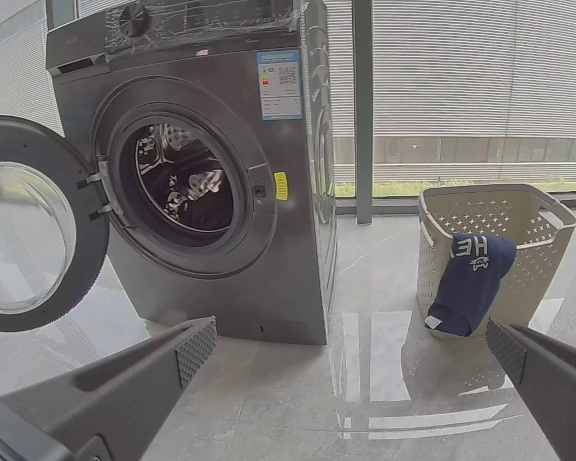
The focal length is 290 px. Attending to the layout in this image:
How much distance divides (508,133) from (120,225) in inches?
59.68

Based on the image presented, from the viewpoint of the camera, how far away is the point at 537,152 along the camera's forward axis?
1.054 meters

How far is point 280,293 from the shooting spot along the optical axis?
2.244ft

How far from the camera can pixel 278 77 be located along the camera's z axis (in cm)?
41.9

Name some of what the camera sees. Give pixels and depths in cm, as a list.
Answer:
- basket (535,216): 65.3 cm
- blue garment (470,280): 53.1 cm

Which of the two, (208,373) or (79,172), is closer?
(79,172)

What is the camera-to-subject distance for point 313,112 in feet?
1.599

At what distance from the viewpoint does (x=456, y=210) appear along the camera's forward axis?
0.751 m

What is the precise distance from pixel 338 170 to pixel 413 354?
32.74 inches

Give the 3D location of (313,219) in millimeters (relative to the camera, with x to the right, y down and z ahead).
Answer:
(48, -20, 554)

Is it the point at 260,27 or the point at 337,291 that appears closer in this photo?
the point at 260,27

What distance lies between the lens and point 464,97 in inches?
39.30

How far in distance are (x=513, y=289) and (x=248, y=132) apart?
69.9cm

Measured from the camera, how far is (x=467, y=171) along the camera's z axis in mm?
1187

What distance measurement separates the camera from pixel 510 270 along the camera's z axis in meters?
0.548

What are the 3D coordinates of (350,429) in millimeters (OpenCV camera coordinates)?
(118, 445, 586)

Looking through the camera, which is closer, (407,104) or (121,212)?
(121,212)

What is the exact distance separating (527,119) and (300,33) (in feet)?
4.060
